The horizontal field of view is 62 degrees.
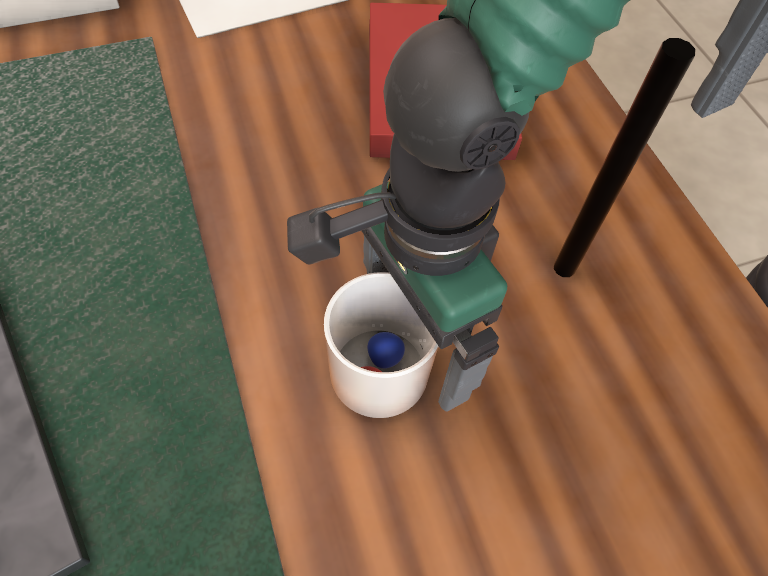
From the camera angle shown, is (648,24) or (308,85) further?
(648,24)

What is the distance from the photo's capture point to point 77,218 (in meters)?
0.64

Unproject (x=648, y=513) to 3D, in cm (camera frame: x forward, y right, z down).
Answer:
(51.7, 21.2, 18.1)

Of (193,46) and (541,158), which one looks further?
(193,46)

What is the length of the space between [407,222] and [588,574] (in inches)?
12.46

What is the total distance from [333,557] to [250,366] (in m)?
0.17

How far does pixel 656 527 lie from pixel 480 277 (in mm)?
274

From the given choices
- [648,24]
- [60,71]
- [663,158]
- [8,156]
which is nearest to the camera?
[8,156]

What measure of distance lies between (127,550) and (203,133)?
0.43 metres

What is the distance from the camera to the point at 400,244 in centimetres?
39.0

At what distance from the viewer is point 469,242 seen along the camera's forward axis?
1.217ft

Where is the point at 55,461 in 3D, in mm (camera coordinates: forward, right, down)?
(510, -260, 137)

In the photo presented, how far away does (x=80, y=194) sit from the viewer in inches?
25.59

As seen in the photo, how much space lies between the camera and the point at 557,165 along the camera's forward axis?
70.5 cm

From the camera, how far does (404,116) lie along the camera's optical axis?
0.981 feet

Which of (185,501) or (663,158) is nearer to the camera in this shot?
(185,501)

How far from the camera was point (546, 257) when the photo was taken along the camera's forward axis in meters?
0.64

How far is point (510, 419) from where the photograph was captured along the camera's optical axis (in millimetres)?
553

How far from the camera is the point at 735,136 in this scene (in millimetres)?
1806

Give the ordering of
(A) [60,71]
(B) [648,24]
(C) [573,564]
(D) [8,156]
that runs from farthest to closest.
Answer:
(B) [648,24] → (A) [60,71] → (D) [8,156] → (C) [573,564]

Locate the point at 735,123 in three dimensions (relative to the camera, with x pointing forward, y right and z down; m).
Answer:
(1.833, 1.000, -0.468)

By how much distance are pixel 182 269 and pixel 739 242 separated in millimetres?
1480

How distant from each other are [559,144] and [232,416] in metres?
0.46
